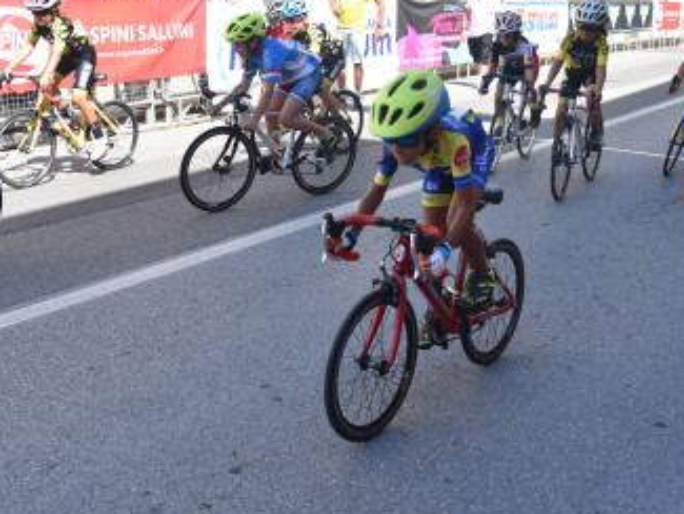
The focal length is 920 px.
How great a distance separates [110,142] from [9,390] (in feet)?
17.5

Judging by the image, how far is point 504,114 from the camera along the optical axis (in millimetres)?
9710

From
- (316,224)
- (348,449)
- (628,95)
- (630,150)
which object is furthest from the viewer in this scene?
(628,95)

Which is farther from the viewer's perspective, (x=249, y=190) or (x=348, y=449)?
(x=249, y=190)

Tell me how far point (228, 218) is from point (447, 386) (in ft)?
11.2

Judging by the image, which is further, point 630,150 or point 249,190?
point 630,150

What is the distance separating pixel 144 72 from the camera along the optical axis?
1128cm

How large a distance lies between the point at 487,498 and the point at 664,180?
6380 mm

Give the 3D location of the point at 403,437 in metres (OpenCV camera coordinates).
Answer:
(0.27, 0.77, 4.07)

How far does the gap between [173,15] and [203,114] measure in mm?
1460

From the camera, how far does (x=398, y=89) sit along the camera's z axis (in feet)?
12.5

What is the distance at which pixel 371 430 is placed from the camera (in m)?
4.00

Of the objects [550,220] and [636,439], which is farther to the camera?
[550,220]

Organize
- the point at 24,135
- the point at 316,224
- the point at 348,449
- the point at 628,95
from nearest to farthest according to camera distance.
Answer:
the point at 348,449 < the point at 316,224 < the point at 24,135 < the point at 628,95

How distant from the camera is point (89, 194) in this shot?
27.3ft

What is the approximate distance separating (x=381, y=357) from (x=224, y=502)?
0.92 meters

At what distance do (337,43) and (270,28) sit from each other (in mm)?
1836

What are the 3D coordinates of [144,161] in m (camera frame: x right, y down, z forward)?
(-2.12, -1.03, 9.90)

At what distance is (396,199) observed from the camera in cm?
813

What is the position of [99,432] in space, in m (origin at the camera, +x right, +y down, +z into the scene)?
(-1.02, 0.74, 3.99)

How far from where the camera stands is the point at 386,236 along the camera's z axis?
7.01 metres

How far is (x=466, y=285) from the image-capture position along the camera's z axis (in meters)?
4.50

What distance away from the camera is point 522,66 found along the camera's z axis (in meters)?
9.42
